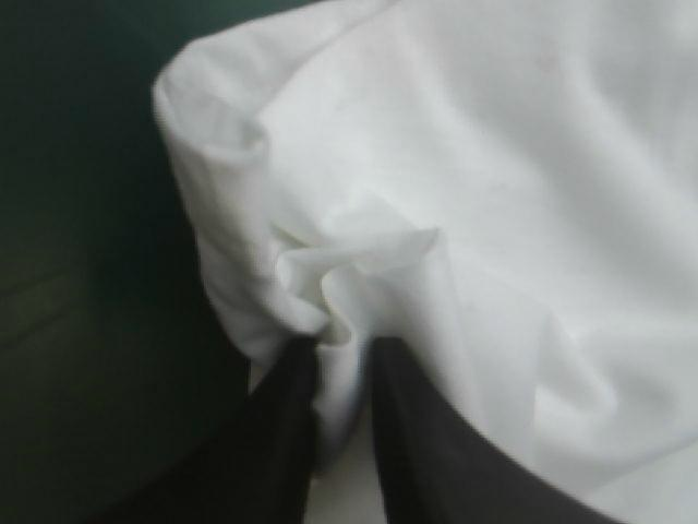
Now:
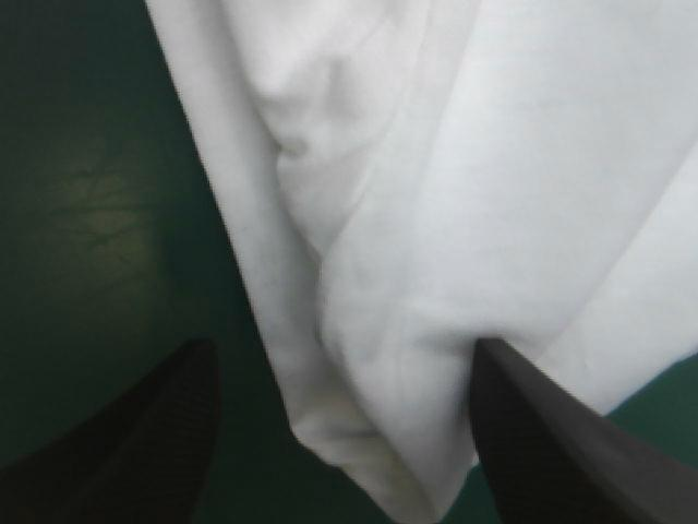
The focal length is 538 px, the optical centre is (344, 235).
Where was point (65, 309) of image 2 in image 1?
out of view
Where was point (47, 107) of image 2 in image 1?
out of view
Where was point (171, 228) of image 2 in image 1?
out of view
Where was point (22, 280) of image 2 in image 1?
out of view
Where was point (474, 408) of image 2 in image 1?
on the gripper
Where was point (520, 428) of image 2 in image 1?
on the gripper
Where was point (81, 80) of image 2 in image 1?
out of view
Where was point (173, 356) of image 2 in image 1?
on the gripper
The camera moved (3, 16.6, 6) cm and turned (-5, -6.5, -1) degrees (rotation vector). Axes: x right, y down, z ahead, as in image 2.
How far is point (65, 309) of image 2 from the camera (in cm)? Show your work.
Same point in image 1: out of view, so can't triangulate
Depth ≈ 13.5 cm
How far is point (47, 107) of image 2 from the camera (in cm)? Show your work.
Same point in image 1: out of view, so can't triangulate
Depth ≈ 12.1 cm
